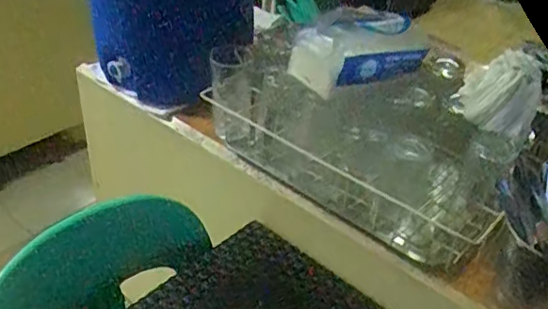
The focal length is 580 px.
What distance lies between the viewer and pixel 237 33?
120.8 cm

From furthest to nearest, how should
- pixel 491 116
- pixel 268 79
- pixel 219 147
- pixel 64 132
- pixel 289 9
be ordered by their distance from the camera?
pixel 64 132 > pixel 289 9 > pixel 219 147 > pixel 268 79 > pixel 491 116

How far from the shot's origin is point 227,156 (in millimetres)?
987

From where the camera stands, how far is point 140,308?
828mm

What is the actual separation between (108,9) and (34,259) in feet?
1.34

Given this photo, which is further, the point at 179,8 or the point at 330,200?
the point at 179,8

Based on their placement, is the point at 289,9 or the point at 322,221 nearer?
the point at 322,221

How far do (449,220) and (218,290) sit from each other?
372mm

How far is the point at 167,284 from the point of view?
2.824ft

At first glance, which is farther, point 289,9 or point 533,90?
point 289,9

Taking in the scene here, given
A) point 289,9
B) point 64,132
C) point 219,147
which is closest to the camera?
point 219,147

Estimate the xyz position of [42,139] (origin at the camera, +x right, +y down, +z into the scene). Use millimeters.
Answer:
(-818, -52, 2050)

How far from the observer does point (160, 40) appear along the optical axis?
1.09 meters

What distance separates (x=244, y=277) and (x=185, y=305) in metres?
0.10

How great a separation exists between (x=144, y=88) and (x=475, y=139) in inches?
26.58

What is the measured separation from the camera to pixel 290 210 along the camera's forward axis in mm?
976

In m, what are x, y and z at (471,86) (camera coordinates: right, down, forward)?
(0.287, -0.099, 0.842)

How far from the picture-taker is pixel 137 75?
114.0cm

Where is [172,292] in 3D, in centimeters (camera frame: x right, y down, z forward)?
(-14.9, 20.3, 85.4)

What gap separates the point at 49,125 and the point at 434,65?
143.0cm

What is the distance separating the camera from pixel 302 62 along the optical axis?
2.803 feet

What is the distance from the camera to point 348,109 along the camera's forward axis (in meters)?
0.82

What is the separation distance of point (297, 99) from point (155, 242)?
32.3 centimetres
